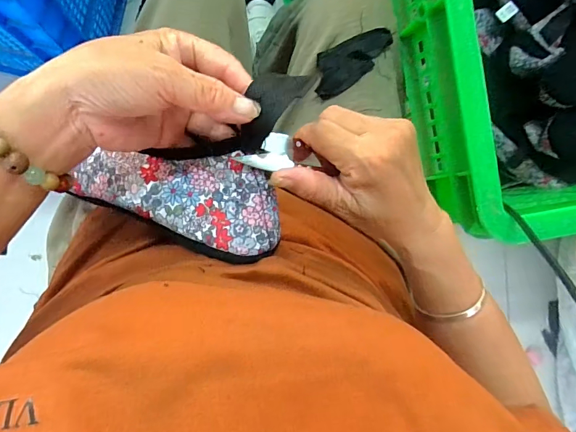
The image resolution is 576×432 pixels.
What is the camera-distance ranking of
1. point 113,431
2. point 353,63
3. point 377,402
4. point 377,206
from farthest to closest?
1. point 353,63
2. point 377,206
3. point 377,402
4. point 113,431

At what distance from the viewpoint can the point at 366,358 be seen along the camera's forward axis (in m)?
0.203

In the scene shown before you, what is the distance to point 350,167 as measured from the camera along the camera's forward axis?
0.830 feet

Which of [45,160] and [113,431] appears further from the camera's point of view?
[45,160]

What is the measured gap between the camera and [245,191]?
257 millimetres

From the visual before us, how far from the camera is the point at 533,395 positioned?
0.328 meters

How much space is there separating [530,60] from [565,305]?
56.6 cm

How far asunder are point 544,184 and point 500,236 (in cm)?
39.3

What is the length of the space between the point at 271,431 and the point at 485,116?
0.294 meters

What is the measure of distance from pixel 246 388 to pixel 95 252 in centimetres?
21.5

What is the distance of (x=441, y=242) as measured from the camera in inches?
11.68

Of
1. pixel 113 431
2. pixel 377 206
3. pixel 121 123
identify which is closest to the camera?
pixel 113 431

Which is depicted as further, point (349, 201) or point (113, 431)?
point (349, 201)

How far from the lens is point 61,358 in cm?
16.0

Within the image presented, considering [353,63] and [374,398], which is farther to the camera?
[353,63]

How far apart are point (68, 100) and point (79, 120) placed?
0.013 m

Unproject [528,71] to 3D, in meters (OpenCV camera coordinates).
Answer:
(0.357, -0.215, 0.616)

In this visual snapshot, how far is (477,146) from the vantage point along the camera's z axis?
0.344m

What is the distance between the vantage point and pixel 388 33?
409mm

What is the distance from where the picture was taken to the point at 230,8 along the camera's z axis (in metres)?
0.400

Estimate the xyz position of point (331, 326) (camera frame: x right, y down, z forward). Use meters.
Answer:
(0.022, 0.056, 0.211)

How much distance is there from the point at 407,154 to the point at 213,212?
0.128 meters

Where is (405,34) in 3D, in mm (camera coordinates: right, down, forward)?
(122, -190, 423)
